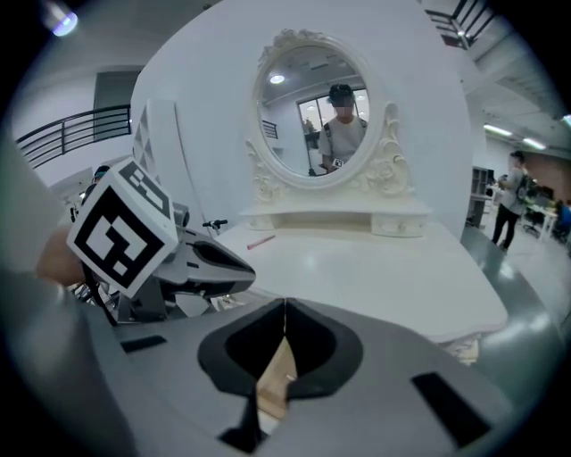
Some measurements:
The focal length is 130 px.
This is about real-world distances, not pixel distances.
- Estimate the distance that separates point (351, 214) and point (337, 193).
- About 10.0 cm
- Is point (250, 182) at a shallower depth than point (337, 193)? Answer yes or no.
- No
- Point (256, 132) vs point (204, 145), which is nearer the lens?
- Point (256, 132)
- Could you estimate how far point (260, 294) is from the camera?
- About 27.9 cm
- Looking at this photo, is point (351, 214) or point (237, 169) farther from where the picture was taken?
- Point (237, 169)
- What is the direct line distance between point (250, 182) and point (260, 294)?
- About 58.4 cm
